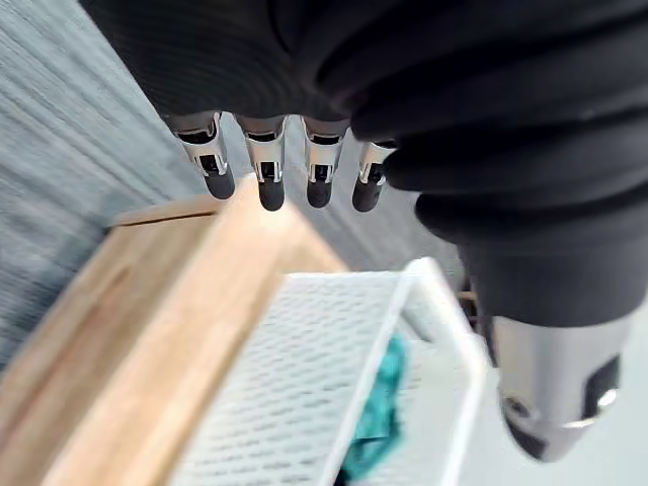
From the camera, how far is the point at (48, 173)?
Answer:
about 49.6 centimetres
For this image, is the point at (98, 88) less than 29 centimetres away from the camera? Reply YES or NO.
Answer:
NO
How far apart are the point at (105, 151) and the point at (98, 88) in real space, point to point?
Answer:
about 10.5 centimetres
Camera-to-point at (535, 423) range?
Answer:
about 8.6 centimetres
